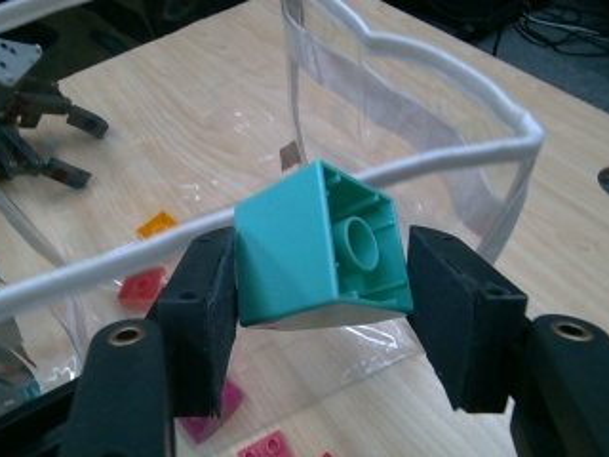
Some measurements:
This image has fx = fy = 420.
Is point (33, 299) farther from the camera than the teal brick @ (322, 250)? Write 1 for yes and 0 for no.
1
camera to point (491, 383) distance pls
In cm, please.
7.6
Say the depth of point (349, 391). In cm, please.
29.6
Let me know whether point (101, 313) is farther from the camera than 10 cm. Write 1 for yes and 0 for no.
1
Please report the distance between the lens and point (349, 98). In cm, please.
25.2
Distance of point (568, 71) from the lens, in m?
1.551
